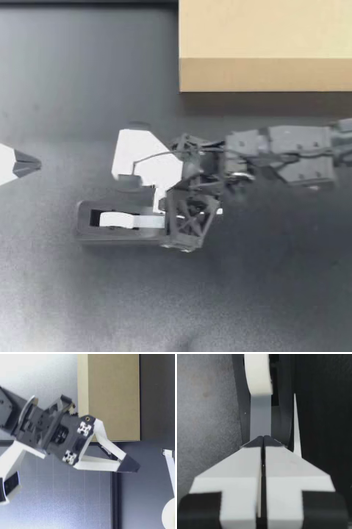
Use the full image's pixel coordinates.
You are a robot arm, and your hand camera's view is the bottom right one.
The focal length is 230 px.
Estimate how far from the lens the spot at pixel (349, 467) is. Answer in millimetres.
Around 252 mm.
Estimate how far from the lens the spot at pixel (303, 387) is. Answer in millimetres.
Around 250 mm.
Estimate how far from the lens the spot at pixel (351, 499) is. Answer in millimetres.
Around 256 mm.
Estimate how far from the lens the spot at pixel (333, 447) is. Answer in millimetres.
Around 252 mm.
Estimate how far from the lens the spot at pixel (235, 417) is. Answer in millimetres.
Around 262 mm.
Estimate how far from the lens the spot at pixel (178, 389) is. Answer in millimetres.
Around 269 mm.
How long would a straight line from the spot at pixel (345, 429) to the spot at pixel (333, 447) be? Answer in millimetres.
Around 22 mm.
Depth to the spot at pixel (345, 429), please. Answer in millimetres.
Around 248 mm.
